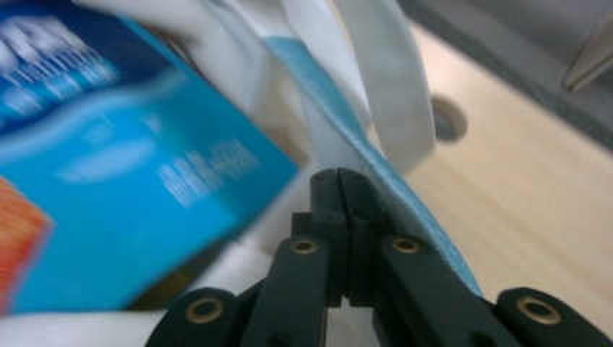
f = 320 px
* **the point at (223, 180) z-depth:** 12.1cm
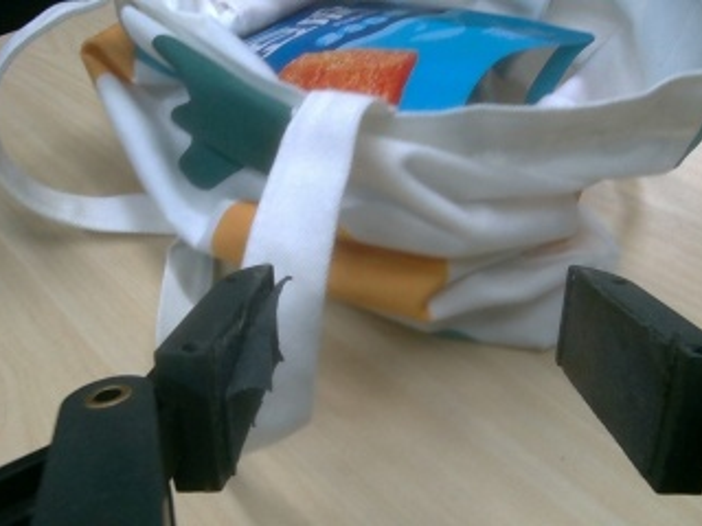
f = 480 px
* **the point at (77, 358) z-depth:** 23.2cm
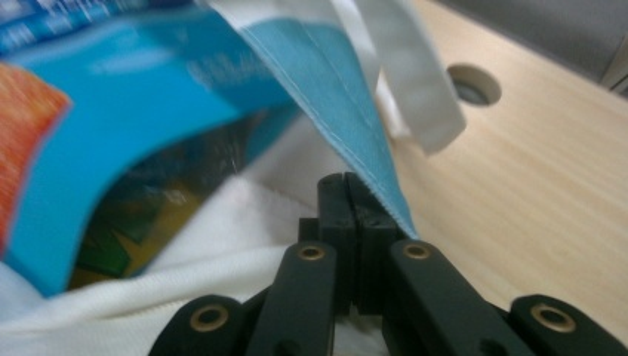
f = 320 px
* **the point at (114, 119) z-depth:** 9.8cm
